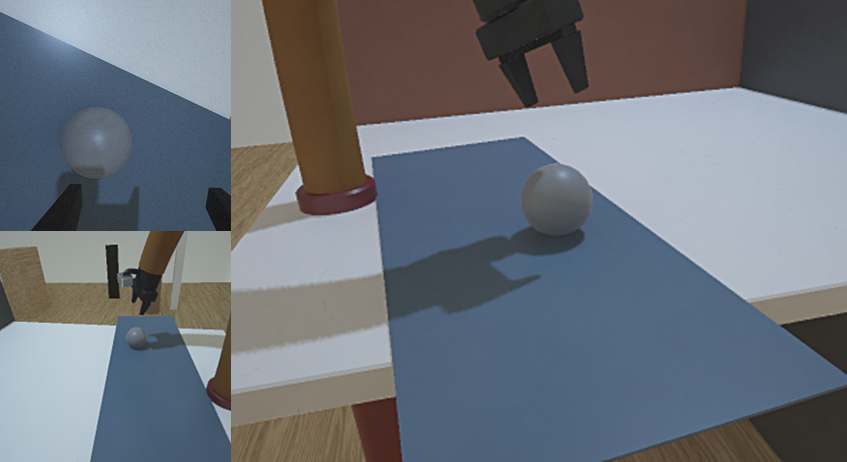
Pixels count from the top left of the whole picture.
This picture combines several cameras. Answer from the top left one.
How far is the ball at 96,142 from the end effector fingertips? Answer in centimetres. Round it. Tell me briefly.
roughly 6 centimeters
